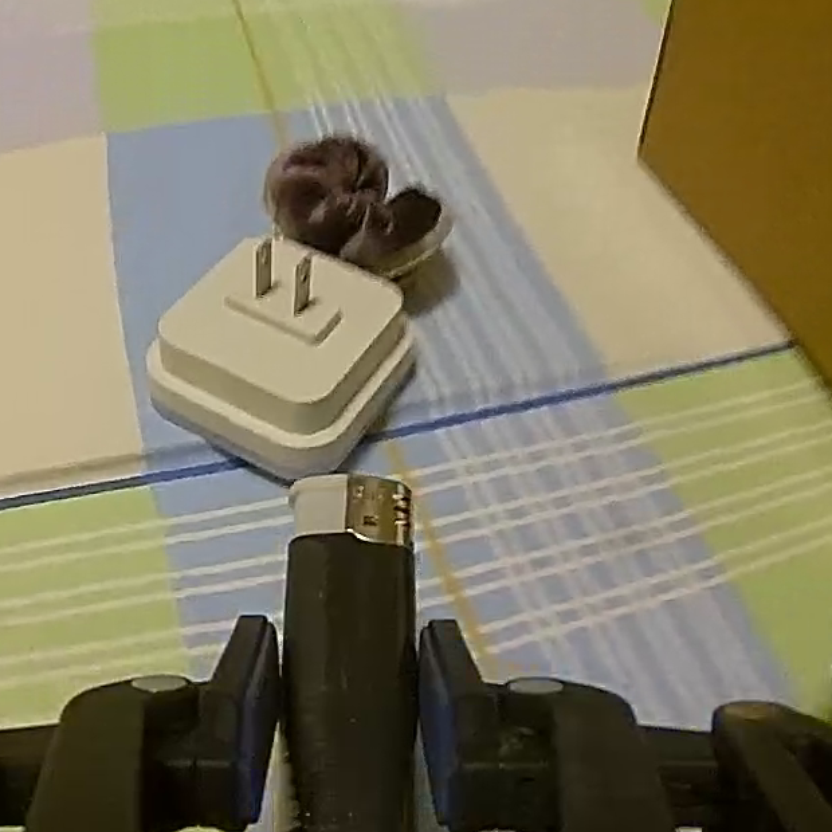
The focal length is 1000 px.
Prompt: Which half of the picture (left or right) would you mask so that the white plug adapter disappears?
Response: left

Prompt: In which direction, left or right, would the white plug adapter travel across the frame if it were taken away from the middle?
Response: left

